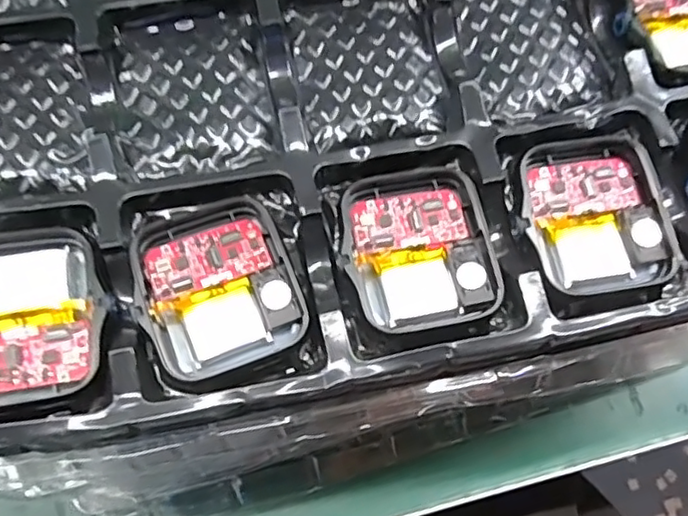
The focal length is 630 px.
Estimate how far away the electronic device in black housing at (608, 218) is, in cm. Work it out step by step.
Edge pixels: (526, 230), (672, 231)
Real span ≈ 3.9 cm
Span in the image = √((672 - 526)² + (231 - 230)²) = 146 px
Depth = focal length · real span / span in the image = 630 · 3.9 / 146 = 16.8 cm
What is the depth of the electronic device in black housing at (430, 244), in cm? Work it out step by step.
Edge pixels: (399, 176), (437, 329)
Real span ≈ 4.1 cm
Span in the image = √((437 - 399)² + (329 - 176)²) = 158 px
Depth = focal length · real span / span in the image = 630 · 4.1 / 158 = 16.3 cm
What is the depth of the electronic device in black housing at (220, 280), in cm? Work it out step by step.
Edge pixels: (177, 214), (232, 371)
Real span ≈ 4.1 cm
Span in the image = √((232 - 177)² + (371 - 214)²) = 166 px
Depth = focal length · real span / span in the image = 630 · 4.1 / 166 = 15.6 cm
